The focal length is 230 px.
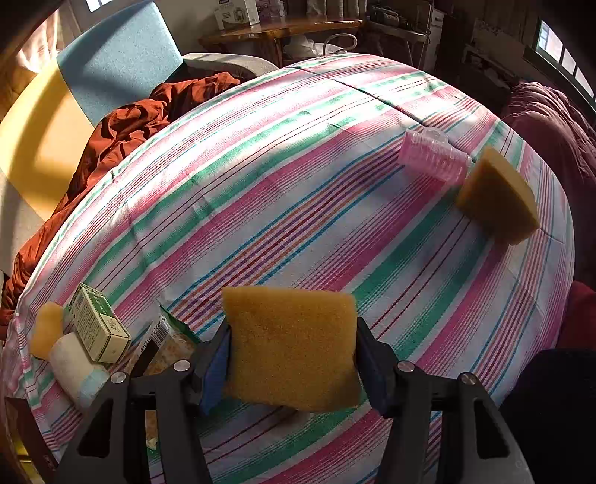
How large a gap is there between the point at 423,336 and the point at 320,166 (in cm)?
15.9

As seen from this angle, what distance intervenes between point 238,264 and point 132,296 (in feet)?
0.339

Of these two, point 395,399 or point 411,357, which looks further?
point 411,357

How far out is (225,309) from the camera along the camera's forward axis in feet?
0.336

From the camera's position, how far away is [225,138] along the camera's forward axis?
0.222 meters

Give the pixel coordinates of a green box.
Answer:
(97,328)

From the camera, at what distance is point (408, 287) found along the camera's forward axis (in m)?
0.139

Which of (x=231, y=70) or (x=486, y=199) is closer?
(x=486, y=199)

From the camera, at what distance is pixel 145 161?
229mm

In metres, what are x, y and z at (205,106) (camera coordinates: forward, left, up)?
(0.265, 0.130, 0.228)

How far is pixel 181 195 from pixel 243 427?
202mm

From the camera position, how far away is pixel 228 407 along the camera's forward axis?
12.1 centimetres

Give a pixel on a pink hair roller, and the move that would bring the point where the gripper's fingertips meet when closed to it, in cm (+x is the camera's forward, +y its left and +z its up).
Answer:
(432, 156), offset (2.3, -11.6, 12.3)

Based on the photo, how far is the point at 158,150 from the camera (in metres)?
0.234

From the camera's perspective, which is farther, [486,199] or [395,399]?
[486,199]

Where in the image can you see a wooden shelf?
[282,29]

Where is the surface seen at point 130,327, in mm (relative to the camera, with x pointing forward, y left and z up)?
(150, 135, -56)

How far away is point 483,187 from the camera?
0.415 feet

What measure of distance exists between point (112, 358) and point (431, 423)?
9.31 inches

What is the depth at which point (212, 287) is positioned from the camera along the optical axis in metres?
0.156

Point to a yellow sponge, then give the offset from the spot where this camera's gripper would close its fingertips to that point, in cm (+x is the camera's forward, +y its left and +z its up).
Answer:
(292, 348), offset (-3.9, 0.1, 0.0)
